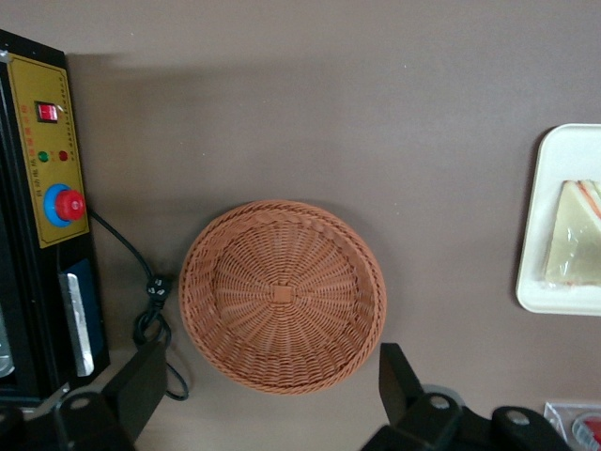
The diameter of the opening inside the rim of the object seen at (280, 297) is 27 cm.
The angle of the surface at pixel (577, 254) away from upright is 88°.
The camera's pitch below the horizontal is 77°.
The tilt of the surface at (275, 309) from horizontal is 1°.
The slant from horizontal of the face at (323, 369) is 47°.
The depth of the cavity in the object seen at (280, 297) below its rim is 5 cm.
